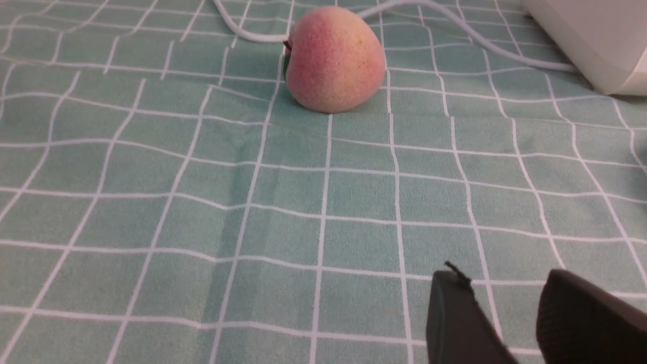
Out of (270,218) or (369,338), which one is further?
(270,218)

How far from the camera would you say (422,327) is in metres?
0.22

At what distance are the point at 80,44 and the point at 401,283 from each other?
12.17 inches

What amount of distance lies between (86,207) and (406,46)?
0.997ft

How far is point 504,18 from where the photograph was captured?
0.52 metres

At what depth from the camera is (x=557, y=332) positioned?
0.10 meters

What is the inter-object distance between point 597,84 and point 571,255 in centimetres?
19.6

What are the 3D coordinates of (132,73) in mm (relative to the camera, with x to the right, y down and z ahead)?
(-146, -86, 345)

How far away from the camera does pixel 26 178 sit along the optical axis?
0.26 meters

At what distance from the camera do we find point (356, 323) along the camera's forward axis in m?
0.22

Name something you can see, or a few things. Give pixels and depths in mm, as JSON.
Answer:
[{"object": "bread machine", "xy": [596, 40], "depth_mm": 389}]

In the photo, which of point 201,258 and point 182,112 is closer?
point 201,258

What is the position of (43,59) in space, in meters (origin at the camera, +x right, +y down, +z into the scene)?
(-0.211, -0.096, 0.342)

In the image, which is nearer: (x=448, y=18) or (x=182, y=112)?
(x=182, y=112)

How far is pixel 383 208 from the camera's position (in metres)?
0.27

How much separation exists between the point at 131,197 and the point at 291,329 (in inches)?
4.72

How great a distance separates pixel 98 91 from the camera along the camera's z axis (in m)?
0.32

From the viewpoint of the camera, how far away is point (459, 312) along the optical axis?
9.4 centimetres
